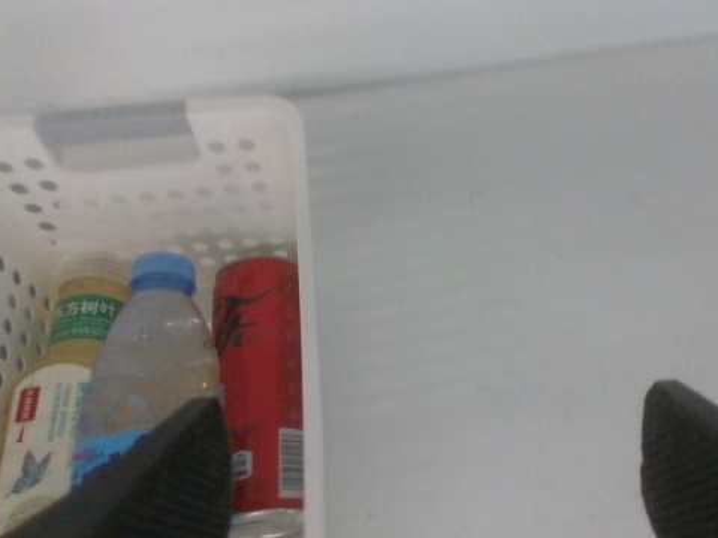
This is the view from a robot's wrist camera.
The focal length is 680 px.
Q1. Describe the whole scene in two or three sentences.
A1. A white basket with small holes in its sides stands on the left, holding two bottles and a red can. The rest of the pale surface to the right is empty. Dark, blurry gripper fingers show at the lower part of the view.

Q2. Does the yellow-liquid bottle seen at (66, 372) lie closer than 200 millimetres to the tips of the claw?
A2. No

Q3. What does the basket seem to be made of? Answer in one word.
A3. Plastic

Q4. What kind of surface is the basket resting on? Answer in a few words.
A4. A plain, smooth whitish surface

